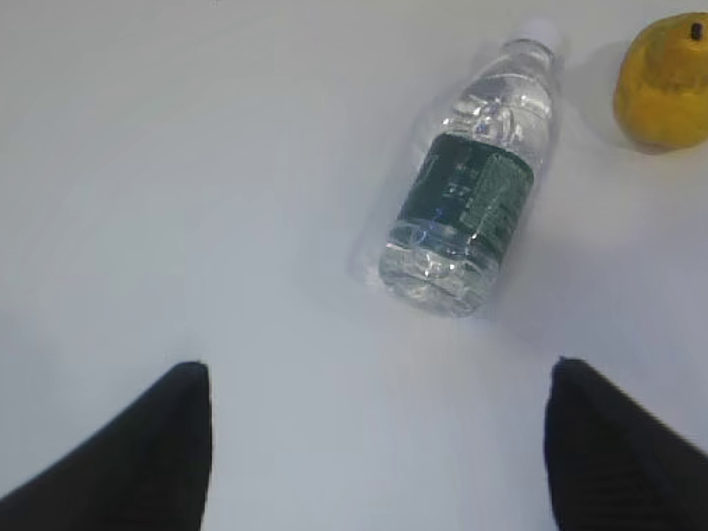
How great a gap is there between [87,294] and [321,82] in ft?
0.637

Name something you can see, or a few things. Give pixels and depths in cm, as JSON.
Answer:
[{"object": "bottle", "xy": [468, 184], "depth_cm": 34.2}, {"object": "pear", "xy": [685, 81], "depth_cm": 34.4}]

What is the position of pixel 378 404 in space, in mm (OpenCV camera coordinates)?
(13, 74, 369)

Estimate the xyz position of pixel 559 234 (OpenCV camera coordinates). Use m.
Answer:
(0.117, -0.018, 0.389)

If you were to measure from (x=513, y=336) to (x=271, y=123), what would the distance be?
20.0 cm

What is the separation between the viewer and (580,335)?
369 millimetres

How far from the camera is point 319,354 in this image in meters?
0.382

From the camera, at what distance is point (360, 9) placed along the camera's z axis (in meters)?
0.458

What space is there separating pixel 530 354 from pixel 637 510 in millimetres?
290

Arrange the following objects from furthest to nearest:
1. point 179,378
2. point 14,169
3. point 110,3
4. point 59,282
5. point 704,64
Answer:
point 110,3 → point 14,169 → point 59,282 → point 704,64 → point 179,378

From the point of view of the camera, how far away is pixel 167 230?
41.7 cm

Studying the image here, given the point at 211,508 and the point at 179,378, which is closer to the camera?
the point at 179,378

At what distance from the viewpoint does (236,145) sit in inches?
16.99

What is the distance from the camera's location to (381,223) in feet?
1.322

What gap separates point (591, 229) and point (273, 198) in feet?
0.614

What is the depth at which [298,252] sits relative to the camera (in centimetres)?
40.2

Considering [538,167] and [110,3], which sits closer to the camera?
[538,167]

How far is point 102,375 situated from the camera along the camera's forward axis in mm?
391
